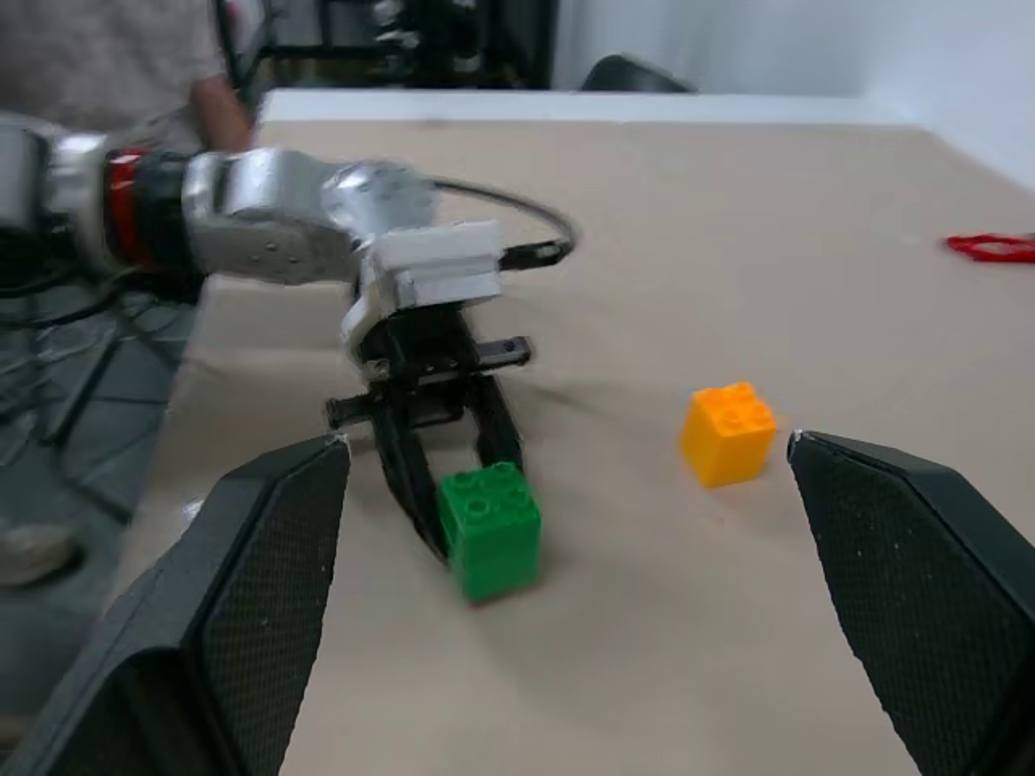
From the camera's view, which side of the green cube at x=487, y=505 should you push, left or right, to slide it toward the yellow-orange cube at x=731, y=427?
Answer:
left
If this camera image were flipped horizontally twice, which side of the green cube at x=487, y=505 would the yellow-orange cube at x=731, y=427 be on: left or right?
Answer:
right
